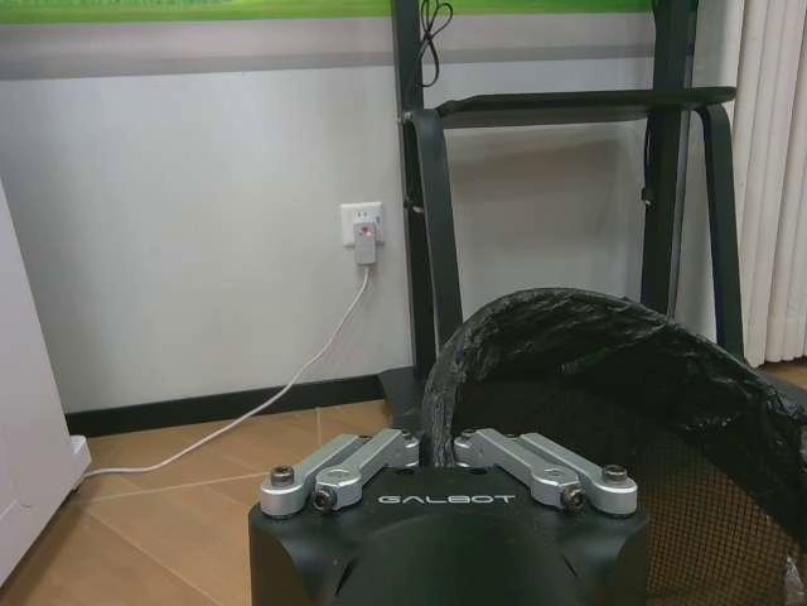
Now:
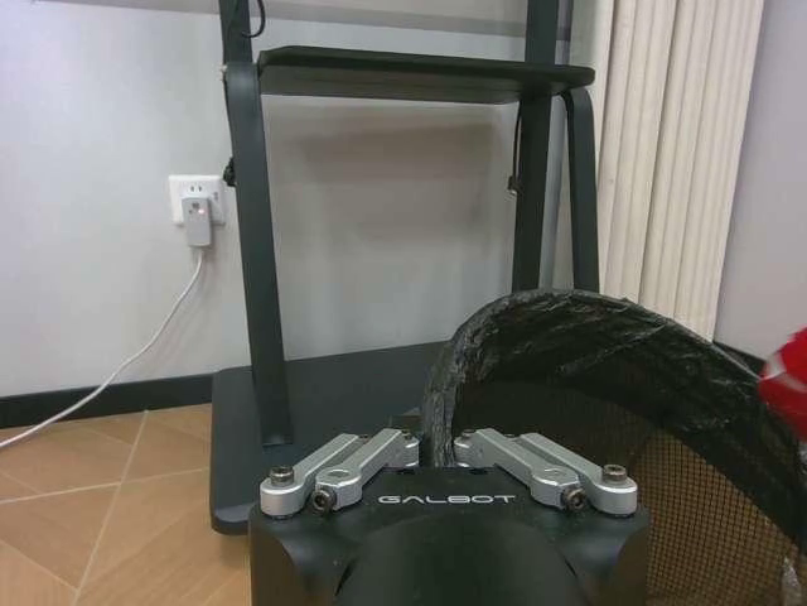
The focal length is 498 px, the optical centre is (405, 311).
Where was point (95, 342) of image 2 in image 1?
[280, 348]
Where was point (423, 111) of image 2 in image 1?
[555, 133]
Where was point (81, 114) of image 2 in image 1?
[275, 159]
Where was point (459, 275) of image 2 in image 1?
[588, 280]
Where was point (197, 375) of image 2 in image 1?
[360, 376]
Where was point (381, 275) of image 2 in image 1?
[517, 283]
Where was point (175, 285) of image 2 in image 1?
[344, 298]
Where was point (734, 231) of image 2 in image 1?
out of view
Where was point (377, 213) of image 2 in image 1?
[514, 227]
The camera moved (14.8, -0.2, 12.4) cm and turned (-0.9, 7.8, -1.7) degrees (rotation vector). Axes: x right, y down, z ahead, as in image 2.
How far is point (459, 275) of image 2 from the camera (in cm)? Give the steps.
Match in image 1: (588, 280)
Lens distortion: small
Corrected for the turn = (588, 280) rotated by (0.9, -7.8, 1.7) degrees = (515, 278)
Parallax in x = 515 - 459 = 56 px
Pixels from centre = 515 - 405 = 110 px
Depth = (focal length · move right - pixels from centre · move ahead) / parallax = (498 · 14.8 - 110 · 12.4) / 56 = (7370.4 - 1364) / 56 = 6006.4 / 56 = 107.3 cm
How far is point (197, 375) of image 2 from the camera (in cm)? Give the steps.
Match in image 1: (360, 376)
Lens distortion: small
Corrected for the turn = (360, 376) rotated by (0.9, -7.8, 1.7) degrees = (289, 367)
Parallax in x = 289 - 197 = 92 px
Pixels from centre = 289 - 405 = -116 px
Depth = (focal length · move right - pixels from centre · move ahead) / parallax = (498 · 14.8 - (-116) · 12.4) / 92 = (7370.4 - (-1438.4)) / 92 = 8808.8 / 92 = 95.7 cm
